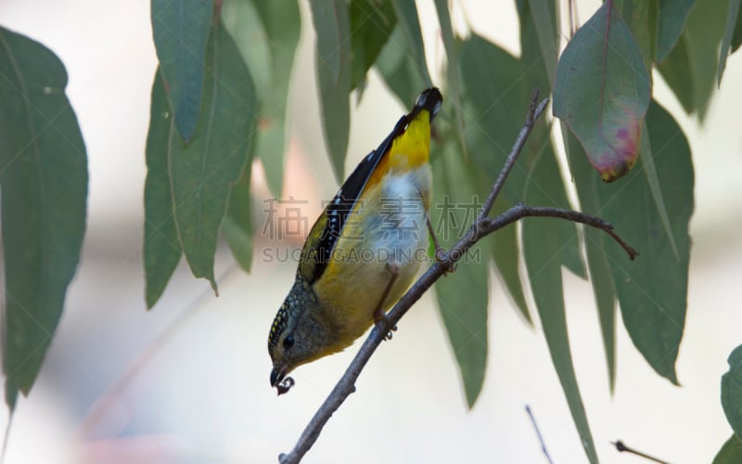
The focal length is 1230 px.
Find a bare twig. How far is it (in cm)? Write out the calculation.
Location: (514, 152)
Endpoints: (480, 219), (538, 91)
Apparent size = √((538 − 480)² + (219 − 91)²) = 141 px
Physical size ≈ 3.2 cm
Distance from the camera = focal length × physical size / apparent size = 1230 × 3.2 / 141 = 27.9 cm
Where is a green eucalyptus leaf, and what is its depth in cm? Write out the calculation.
Location: (657, 258)
Endpoints: (657, 105), (657, 372)
Apparent size = 372 − 105 = 267 px
Physical size ≈ 7.8 cm
Distance from the camera = focal length × physical size / apparent size = 1230 × 7.8 / 267 = 35.9 cm
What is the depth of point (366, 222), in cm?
38.1
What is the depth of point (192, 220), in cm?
34.0
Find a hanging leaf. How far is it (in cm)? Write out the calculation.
Location: (491, 137)
Endpoints: (479, 37), (527, 318)
Apparent size = √((527 − 479)² + (318 − 37)²) = 285 px
Physical size ≈ 9.3 cm
Distance from the camera = focal length × physical size / apparent size = 1230 × 9.3 / 285 = 40.1 cm
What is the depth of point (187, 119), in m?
0.321
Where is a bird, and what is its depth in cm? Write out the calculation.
Location: (360, 249)
Endpoints: (279, 393), (441, 96)
Apparent size = √((441 − 279)² + (393 − 96)²) = 338 px
Physical size ≈ 10.5 cm
Distance from the camera = focal length × physical size / apparent size = 1230 × 10.5 / 338 = 38.2 cm
